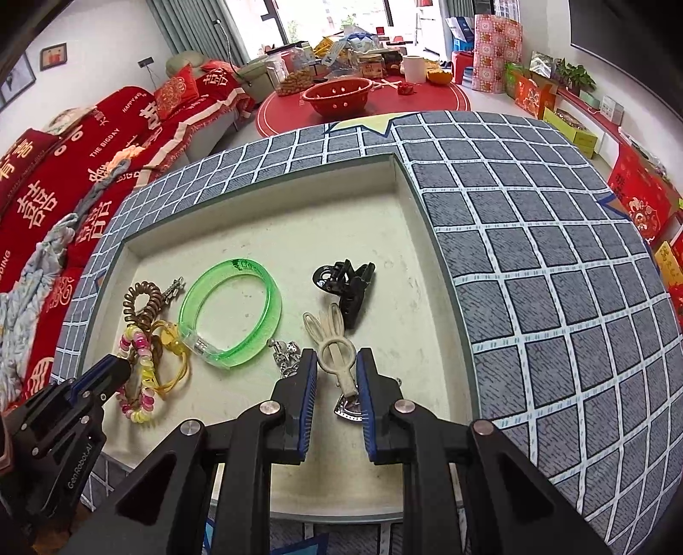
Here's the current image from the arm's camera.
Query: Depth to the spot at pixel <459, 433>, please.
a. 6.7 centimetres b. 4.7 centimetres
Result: a.
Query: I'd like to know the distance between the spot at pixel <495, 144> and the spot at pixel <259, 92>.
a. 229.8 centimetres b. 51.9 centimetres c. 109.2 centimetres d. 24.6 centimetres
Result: a.
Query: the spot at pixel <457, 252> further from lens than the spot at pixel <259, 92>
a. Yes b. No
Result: b.
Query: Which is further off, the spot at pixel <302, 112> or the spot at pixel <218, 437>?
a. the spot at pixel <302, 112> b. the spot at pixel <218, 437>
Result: a.
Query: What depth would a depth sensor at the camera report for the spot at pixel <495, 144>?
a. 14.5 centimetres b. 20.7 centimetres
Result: b.
